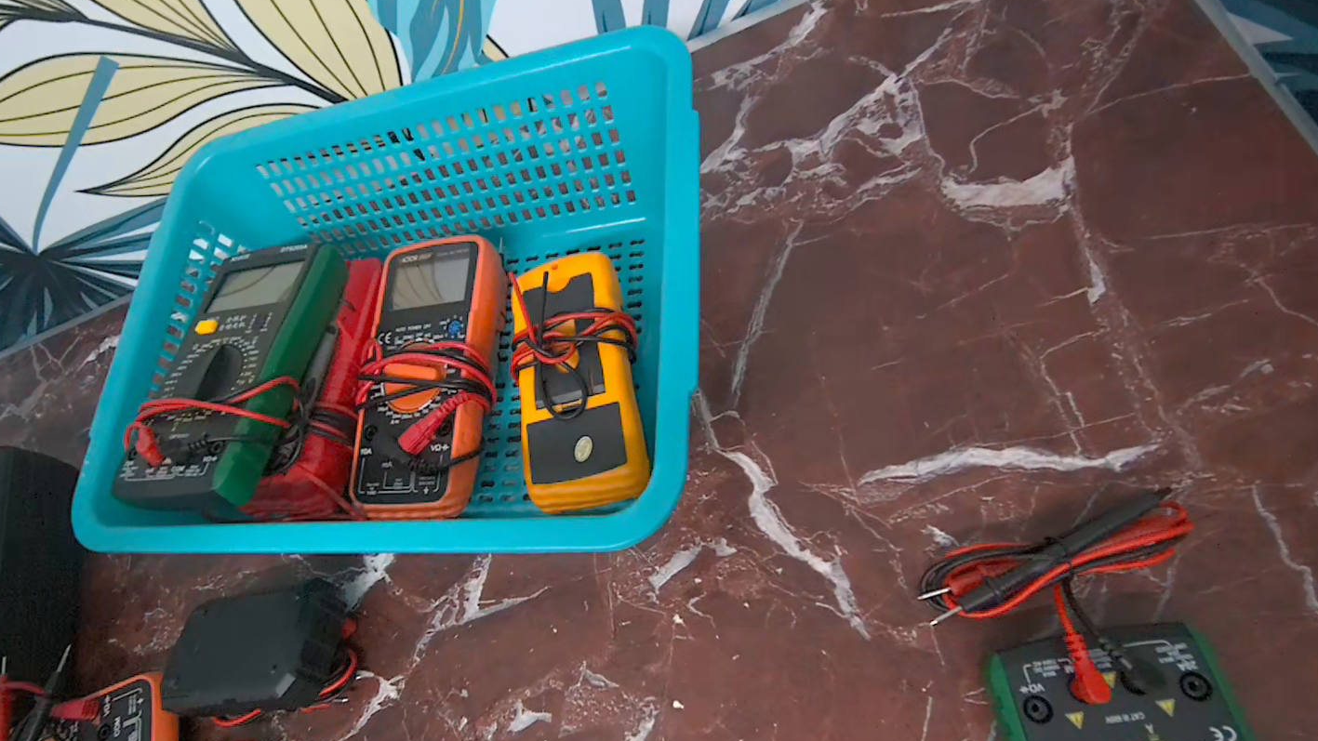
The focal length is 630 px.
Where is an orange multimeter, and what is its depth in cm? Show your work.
Pixel: (441, 297)
Endpoints: (362, 370), (494, 385)
Size in the image = √((494 - 362)² + (385 - 370)²) = 133 px
True size ≈ 8.3 cm
Distance from the camera = focal length · true size / size in the image = 630 · 8.3 / 133 = 39.3 cm
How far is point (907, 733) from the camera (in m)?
0.291
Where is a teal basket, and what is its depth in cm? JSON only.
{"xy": [539, 150], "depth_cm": 39.2}
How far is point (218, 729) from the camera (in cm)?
40.6
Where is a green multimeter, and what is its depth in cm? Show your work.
Pixel: (267, 312)
Endpoints: (168, 509), (288, 246)
Size in the image = √((288 - 168)² + (509 - 246)²) = 289 px
True size ≈ 16.9 cm
Distance from the camera = focal length · true size / size in the image = 630 · 16.9 / 289 = 36.8 cm
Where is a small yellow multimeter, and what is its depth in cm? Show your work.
Pixel: (571, 324)
Endpoints: (519, 388), (632, 377)
Size in the image = √((632 - 519)² + (388 - 377)²) = 114 px
True size ≈ 6.6 cm
Distance from the camera = focal length · true size / size in the image = 630 · 6.6 / 114 = 36.5 cm
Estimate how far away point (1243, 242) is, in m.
0.311
